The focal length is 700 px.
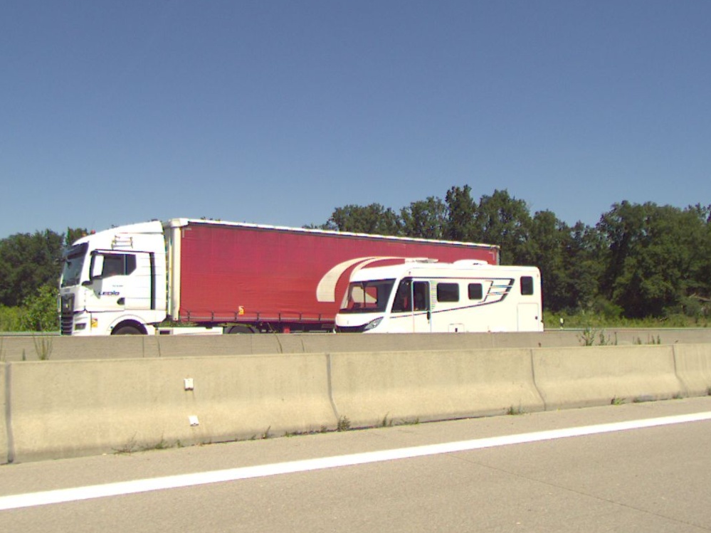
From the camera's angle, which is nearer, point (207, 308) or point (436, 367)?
point (436, 367)

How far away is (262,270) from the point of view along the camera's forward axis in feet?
71.7

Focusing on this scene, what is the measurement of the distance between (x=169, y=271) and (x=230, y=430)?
45.4 feet

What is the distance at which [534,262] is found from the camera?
23.9m

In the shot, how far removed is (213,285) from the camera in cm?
2099

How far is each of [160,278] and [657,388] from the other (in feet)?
43.4

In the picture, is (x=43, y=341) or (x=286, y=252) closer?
(x=43, y=341)

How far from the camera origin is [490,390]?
9521 millimetres

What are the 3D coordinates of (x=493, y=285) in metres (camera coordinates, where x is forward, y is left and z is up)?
(22.70, -4.23, -0.58)

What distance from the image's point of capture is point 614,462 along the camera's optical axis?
6.67 meters

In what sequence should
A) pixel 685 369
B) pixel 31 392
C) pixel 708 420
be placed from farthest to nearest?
1. pixel 685 369
2. pixel 708 420
3. pixel 31 392

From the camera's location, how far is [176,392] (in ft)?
22.3

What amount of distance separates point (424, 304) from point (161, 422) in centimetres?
1468

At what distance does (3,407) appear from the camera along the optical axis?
579 centimetres

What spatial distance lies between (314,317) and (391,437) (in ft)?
54.5

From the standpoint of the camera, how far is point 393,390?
8.53 meters

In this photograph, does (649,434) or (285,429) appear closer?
(285,429)

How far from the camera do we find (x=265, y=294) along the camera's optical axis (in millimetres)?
21923

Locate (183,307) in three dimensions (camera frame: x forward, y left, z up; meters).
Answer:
(20.21, 5.09, -1.16)

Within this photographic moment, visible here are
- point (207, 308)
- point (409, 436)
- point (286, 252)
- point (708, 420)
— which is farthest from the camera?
point (286, 252)

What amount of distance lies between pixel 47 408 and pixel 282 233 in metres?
16.6

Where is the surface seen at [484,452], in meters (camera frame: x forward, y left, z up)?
(6.68, -1.17, -1.67)

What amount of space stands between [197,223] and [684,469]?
655 inches
